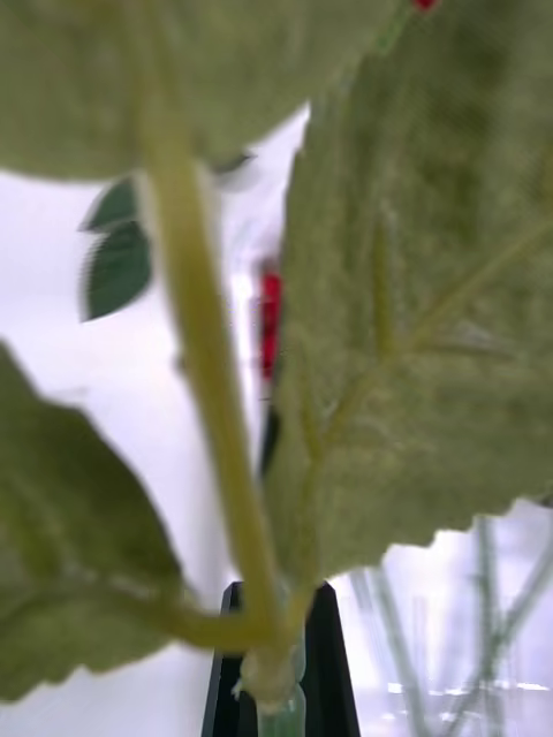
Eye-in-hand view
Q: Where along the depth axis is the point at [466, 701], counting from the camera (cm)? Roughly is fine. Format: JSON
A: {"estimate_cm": 28}
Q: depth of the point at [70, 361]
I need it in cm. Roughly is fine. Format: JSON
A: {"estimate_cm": 31}
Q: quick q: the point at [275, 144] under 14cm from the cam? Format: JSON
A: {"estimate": false}
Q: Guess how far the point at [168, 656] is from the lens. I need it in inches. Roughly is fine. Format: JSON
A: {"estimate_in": 11}
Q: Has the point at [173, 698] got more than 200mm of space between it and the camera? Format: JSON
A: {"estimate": true}
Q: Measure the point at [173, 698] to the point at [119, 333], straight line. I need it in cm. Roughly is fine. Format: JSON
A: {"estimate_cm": 24}
